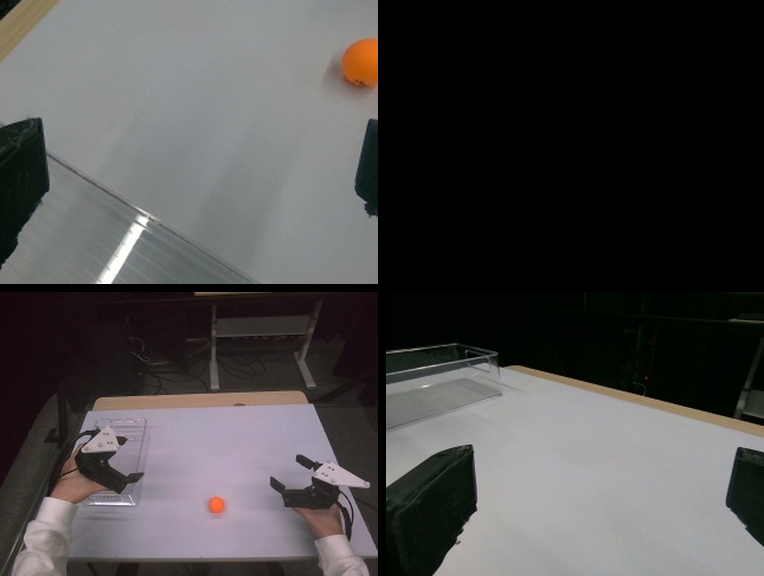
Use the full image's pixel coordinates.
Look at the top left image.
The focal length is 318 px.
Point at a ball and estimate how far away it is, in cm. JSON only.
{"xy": [369, 62], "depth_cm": 25.5}
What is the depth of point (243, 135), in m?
0.28
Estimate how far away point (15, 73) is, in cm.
38.5
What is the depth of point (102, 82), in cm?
34.9
